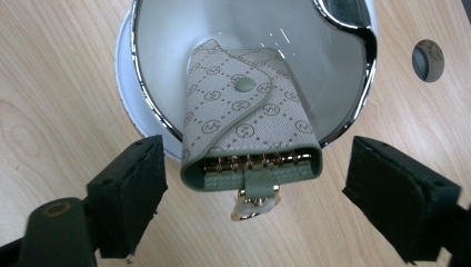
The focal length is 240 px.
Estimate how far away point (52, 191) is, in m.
0.175
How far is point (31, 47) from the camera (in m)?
0.173
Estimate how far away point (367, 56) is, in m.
0.117
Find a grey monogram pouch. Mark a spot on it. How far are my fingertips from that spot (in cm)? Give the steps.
Where the fingertips would meet: pixel (254, 147), depth ≈ 11.2 cm
Grey monogram pouch: pixel (252, 148), depth ≈ 10.3 cm
Forward = object depth − fingertip depth = 10.3 − 11.2 = -0.9 cm
Right of the fingertips ≈ -0.1 cm
Down from the fingertips ≈ 0.0 cm
Straight-line distance = √(forward² + right² + down²) = √((-0.9)² + (-0.1)² + 0.0²) = 0.9 cm
